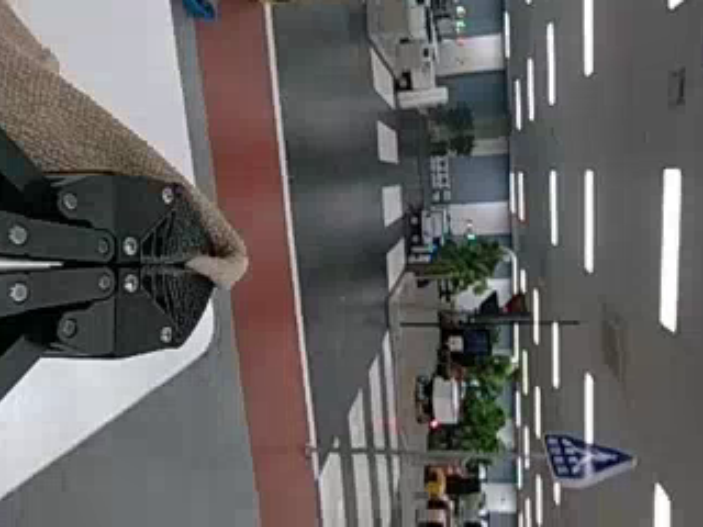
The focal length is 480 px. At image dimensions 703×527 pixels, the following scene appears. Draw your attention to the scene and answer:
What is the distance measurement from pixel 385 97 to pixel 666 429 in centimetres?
568.3

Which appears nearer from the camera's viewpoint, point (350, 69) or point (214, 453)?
point (214, 453)

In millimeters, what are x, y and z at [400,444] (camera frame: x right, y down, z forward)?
(718, 2600, 6815)

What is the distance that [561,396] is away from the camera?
8069mm

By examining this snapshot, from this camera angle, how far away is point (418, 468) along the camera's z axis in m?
7.933

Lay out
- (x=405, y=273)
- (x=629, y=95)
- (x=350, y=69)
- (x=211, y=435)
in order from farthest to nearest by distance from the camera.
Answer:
(x=405, y=273) → (x=350, y=69) → (x=629, y=95) → (x=211, y=435)

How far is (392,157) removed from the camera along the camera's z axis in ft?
24.938

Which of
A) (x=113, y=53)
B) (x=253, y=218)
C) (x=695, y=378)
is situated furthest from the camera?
(x=695, y=378)

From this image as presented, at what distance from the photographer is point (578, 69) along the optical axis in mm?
6190

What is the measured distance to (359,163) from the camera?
5.355 m

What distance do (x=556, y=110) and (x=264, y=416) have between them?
278.47 inches

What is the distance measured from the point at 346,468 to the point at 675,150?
3676 millimetres

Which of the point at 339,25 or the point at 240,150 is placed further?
the point at 339,25

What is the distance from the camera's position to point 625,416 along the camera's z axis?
484.7cm

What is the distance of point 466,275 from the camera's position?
8.932 meters

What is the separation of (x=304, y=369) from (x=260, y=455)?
0.763 meters

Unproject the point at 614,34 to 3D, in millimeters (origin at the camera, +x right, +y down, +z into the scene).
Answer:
(2707, -2368, 4739)

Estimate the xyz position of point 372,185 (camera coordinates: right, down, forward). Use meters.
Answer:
(0.269, -0.974, 5.953)

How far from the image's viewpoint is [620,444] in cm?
505.6

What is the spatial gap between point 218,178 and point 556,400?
7955 millimetres

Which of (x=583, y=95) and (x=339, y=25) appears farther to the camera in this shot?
(x=583, y=95)

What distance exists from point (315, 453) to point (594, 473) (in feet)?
5.652

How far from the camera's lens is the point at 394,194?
7.609m
